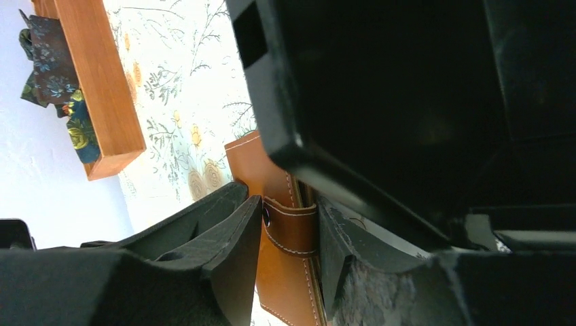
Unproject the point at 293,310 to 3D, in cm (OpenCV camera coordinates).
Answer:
(0.2, 7.8, 15.7)

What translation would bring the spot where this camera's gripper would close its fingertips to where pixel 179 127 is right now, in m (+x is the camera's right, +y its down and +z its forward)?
(-0.101, -0.054, 0.120)

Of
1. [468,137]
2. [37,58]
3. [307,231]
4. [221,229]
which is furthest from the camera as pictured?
[37,58]

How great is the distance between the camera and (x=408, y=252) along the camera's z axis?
4.75 inches

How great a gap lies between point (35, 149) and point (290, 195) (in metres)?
0.583

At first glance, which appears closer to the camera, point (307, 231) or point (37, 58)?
point (307, 231)

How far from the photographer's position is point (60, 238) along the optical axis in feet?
1.729

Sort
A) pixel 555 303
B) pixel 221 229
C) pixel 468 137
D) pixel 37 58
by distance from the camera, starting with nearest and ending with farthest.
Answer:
pixel 555 303
pixel 468 137
pixel 221 229
pixel 37 58

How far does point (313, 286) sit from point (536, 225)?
0.360 feet

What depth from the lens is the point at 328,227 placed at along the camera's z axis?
102 mm

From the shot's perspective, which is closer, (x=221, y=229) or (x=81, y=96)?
(x=221, y=229)

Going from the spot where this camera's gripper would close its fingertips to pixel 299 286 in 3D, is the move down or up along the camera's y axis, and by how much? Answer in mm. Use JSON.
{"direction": "down", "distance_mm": 43}

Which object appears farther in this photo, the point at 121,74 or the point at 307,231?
the point at 121,74

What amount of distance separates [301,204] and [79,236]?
57.9 centimetres

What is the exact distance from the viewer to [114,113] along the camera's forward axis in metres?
0.347

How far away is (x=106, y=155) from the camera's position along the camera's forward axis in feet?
1.104

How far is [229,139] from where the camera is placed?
0.677 feet

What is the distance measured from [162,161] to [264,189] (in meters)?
0.217

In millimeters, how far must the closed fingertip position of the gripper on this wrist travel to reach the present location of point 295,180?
15

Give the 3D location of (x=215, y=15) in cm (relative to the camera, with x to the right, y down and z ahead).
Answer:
(-4.7, -9.4, 18.3)

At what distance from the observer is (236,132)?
0.646 feet

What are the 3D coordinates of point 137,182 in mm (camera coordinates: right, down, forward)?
(-234, 25, 446)

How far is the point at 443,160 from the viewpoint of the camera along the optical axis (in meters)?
0.057

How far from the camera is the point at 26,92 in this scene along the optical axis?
0.464m

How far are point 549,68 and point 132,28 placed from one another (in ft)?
1.125

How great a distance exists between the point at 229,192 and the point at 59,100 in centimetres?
32.1

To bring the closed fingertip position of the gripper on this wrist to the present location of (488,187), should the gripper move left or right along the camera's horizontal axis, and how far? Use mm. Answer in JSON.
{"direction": "right", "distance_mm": 46}
